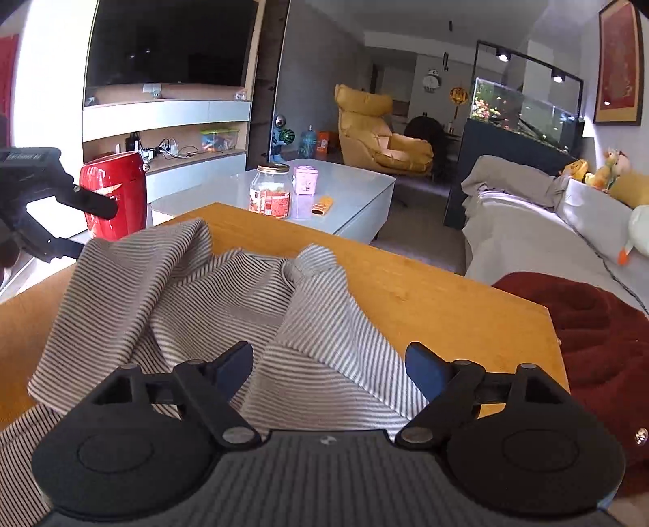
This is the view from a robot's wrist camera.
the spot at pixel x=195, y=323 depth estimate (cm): 21.6
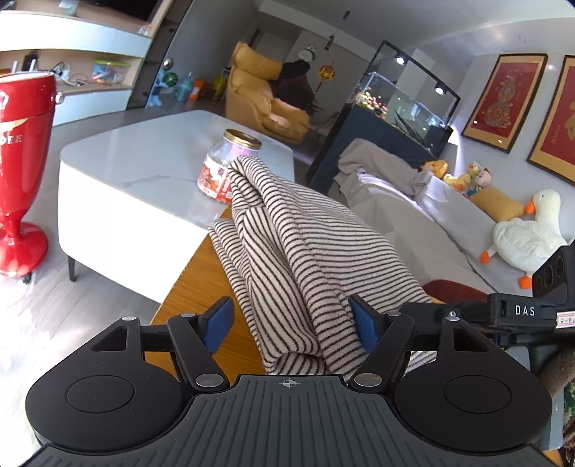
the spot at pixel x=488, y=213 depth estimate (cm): 133.9
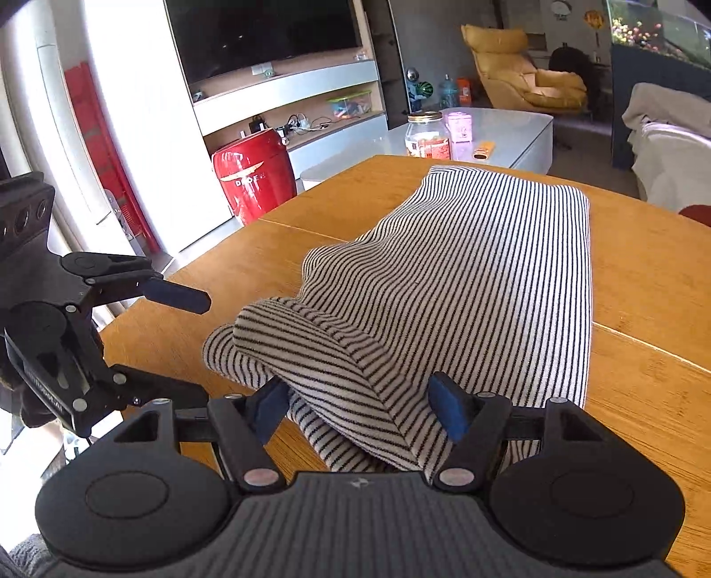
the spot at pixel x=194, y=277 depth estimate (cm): 35.6
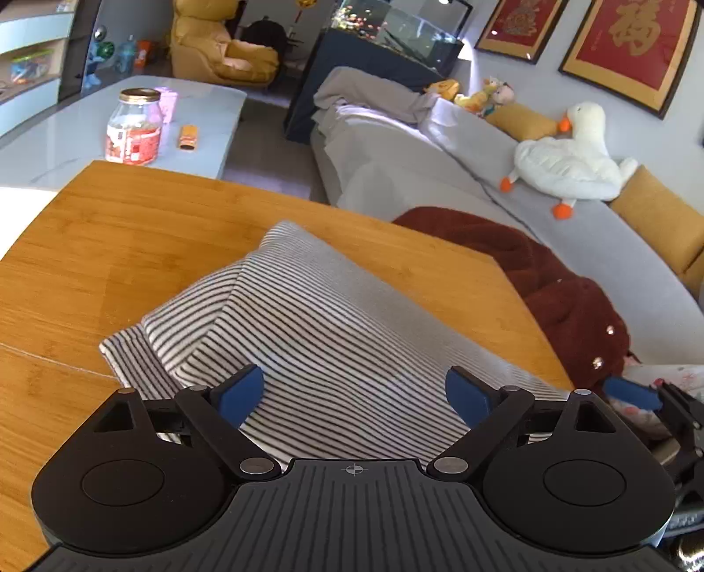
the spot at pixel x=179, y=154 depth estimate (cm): 60.2
